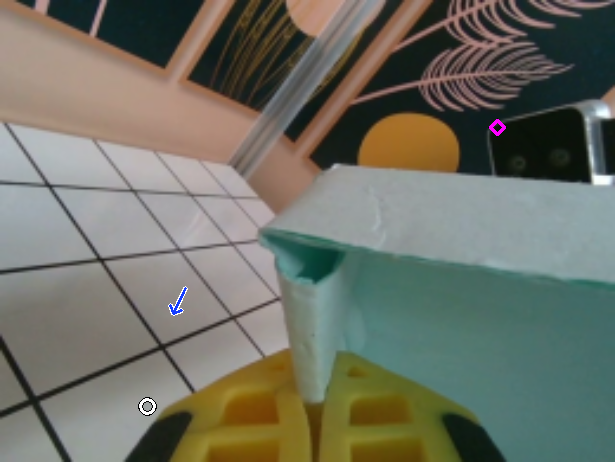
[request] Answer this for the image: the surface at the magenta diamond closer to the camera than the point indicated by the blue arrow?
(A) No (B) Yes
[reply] B
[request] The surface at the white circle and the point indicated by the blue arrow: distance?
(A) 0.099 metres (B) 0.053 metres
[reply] A
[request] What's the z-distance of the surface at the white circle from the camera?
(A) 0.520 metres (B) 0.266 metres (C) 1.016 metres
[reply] B
